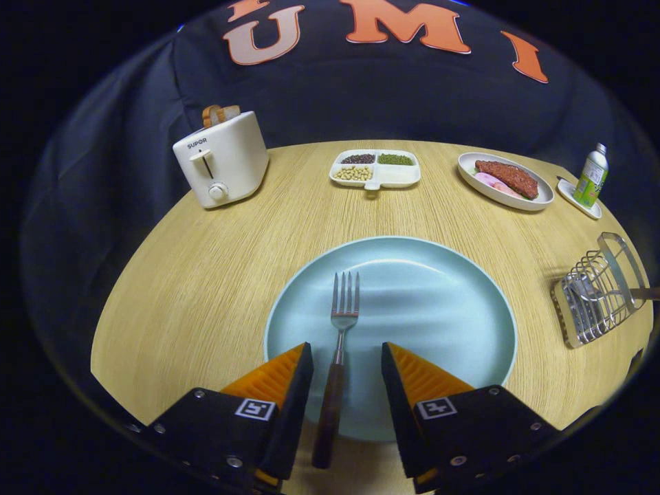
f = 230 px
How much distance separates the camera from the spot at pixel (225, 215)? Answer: I'd say 365 mm.
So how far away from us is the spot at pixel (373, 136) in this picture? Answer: The spot at pixel (373, 136) sits about 608 mm away.
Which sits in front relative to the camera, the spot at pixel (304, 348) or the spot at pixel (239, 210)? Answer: It looks like the spot at pixel (304, 348) is nearer.
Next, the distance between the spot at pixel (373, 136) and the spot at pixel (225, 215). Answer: 515 mm or so.
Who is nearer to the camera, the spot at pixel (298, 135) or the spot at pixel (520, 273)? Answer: The spot at pixel (520, 273) is nearer the lens.
